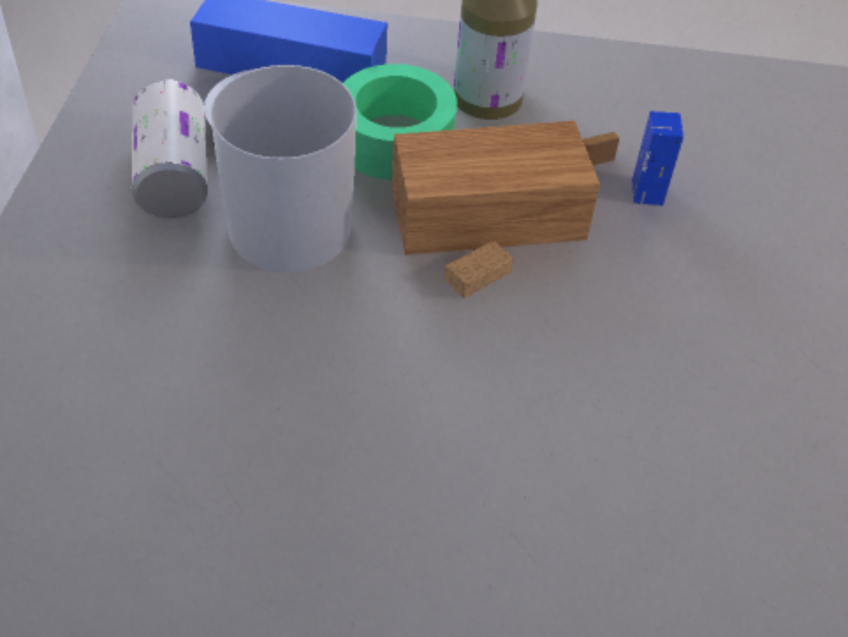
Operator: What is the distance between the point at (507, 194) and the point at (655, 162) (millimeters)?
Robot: 147
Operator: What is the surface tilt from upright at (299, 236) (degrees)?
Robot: 2
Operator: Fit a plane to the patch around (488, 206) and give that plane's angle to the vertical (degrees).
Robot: 0
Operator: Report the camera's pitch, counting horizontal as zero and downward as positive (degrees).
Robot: 50
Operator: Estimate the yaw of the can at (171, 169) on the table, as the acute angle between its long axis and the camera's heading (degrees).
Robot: 13
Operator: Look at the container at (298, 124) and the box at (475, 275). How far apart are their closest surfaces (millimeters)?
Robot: 92
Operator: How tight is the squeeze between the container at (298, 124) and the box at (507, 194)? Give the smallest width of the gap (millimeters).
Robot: 40
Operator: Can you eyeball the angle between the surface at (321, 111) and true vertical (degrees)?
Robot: 1
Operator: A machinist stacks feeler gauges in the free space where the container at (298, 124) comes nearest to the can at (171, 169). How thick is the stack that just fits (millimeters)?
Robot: 17
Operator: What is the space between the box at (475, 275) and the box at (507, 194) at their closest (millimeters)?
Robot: 7
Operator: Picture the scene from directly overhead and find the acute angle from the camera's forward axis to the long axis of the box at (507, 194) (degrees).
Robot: 77
